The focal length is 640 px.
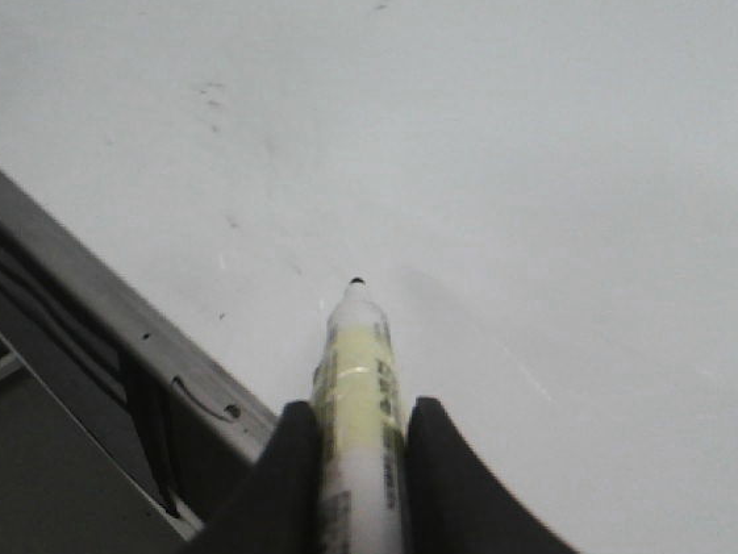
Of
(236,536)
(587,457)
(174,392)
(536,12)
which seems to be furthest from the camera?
(174,392)

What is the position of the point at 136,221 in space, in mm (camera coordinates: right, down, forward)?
(-103, -25, 286)

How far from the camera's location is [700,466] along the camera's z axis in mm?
186

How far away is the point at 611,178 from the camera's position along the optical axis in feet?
0.69

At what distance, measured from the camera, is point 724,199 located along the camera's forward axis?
196 mm

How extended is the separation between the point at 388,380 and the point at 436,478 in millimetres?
38

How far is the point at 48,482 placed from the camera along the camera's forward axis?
1145 millimetres

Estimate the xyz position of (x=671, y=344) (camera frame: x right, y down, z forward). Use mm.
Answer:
(90, 20, 195)

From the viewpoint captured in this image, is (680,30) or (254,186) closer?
(680,30)

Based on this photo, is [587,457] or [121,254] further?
[121,254]

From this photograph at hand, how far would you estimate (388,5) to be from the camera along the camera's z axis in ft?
0.84

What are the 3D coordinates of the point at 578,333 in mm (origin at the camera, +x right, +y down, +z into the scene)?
(66, 18, 205)

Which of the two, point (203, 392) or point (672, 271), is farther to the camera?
point (203, 392)

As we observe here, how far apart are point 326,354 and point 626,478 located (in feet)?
0.37

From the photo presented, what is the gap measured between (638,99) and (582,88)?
0.02 metres

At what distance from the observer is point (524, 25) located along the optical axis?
0.23 metres

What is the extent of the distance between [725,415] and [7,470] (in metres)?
1.28

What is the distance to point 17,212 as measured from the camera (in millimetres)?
314

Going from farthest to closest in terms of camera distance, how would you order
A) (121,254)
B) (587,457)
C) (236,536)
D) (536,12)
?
1. (121,254)
2. (536,12)
3. (587,457)
4. (236,536)

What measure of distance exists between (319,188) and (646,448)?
0.478 feet

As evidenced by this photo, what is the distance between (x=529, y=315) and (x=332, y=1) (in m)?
0.15

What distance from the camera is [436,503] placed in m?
0.08

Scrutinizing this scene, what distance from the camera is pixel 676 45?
0.21m
